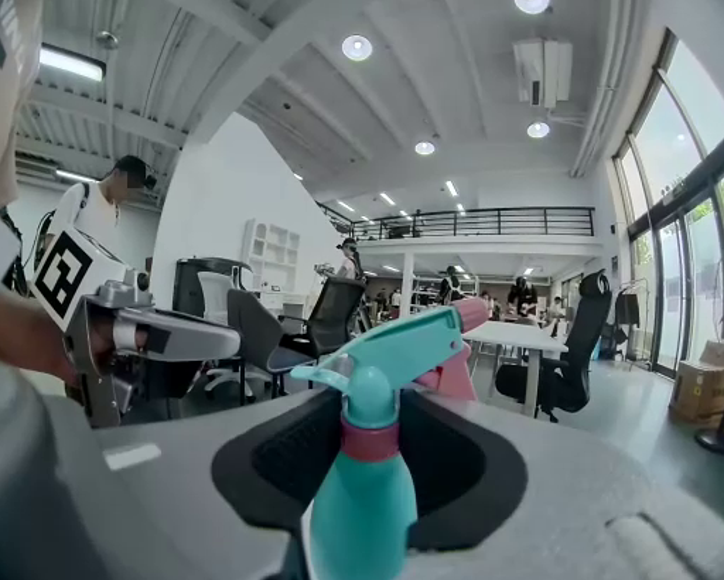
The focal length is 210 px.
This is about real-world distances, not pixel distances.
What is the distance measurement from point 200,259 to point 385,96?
5.593 metres

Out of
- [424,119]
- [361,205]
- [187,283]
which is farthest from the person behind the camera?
[361,205]

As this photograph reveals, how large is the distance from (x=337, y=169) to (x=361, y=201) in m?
1.523

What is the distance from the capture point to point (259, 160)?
306.4 cm

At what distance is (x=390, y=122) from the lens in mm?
5011

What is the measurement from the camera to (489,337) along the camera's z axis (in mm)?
842

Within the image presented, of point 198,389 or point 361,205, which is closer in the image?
point 198,389

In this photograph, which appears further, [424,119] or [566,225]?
[424,119]

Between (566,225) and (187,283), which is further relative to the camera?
(566,225)

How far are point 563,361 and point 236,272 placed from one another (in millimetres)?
2559

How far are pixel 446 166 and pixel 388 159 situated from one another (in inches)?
76.22

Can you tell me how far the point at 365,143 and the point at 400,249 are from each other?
361.3 centimetres

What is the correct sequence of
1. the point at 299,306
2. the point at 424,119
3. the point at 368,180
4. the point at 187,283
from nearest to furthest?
the point at 187,283 → the point at 299,306 → the point at 424,119 → the point at 368,180

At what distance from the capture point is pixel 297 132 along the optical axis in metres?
5.504

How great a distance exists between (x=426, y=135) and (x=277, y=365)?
685.8 cm

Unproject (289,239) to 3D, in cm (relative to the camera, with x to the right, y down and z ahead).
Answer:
(-131.9, -90.6, 371.5)

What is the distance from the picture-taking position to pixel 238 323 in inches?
40.83

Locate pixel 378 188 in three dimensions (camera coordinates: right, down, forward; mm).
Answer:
(521, -3354, 6665)

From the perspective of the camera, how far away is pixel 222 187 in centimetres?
253.3

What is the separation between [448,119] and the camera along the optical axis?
14.666ft

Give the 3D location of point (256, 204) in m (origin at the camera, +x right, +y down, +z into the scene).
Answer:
(-1.725, -1.392, 3.172)

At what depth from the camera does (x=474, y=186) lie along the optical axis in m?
5.728

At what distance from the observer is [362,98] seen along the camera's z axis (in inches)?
168.33
